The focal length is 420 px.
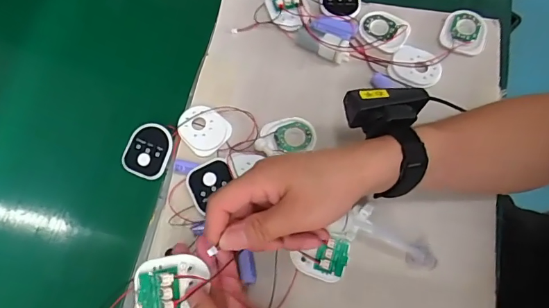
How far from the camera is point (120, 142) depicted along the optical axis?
3.191ft

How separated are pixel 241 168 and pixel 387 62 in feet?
0.691

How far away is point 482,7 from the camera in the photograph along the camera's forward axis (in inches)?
20.63

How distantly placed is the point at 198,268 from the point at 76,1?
0.681 meters

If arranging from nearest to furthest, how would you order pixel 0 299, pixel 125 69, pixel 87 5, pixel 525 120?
1. pixel 525 120
2. pixel 0 299
3. pixel 87 5
4. pixel 125 69

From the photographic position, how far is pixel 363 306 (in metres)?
0.408

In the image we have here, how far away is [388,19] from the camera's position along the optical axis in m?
0.512

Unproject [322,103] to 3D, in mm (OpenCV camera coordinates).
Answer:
(54, -58, 481)

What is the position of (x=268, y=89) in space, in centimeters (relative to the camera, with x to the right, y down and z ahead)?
(-0.7, -7.4, 48.6)

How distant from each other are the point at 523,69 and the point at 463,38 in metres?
1.282

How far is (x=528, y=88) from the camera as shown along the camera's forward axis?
5.160 feet

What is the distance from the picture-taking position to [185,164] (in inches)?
17.22

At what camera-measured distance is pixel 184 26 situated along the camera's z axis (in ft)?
3.043

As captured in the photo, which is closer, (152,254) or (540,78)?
(152,254)

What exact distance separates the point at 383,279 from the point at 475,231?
0.339 feet

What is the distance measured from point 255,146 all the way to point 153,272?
176 millimetres

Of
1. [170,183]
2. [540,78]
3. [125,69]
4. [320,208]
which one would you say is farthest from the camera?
[540,78]

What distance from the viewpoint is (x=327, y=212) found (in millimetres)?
317

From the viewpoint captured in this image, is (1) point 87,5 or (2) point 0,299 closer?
(2) point 0,299

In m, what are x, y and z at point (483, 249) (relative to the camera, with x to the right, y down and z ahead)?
(0.203, 0.093, 0.418)

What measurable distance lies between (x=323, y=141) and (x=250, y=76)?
0.115 m

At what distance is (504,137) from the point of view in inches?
14.97

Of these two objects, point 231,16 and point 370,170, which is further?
point 231,16
